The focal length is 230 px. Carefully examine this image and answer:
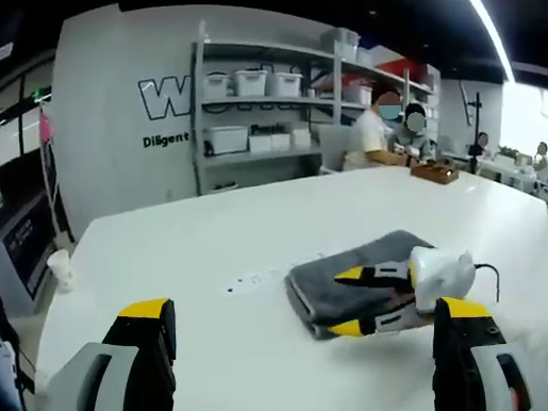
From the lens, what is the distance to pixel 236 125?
2536mm

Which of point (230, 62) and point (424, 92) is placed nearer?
point (230, 62)

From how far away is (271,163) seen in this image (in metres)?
2.837

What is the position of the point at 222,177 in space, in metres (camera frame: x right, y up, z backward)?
(-0.606, 0.328, -2.606)

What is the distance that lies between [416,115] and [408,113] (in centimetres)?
10.0

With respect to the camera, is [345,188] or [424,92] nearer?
[345,188]

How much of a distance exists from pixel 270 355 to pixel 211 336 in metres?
0.101

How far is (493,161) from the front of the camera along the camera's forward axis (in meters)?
1.938

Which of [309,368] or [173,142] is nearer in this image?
[309,368]

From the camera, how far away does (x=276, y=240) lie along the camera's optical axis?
0.590m

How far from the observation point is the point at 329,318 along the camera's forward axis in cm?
30.9

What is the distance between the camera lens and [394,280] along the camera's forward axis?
0.270 meters

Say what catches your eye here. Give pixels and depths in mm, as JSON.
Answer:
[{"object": "white counter", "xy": [223, 225], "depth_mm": 683}]

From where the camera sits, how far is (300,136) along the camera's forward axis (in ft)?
8.347

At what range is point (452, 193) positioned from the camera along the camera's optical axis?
2.861 feet

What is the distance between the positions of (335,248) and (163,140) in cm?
231.6

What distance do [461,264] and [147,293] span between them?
0.529m

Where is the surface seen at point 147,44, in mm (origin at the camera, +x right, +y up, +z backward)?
(-1460, 1720, -1698)
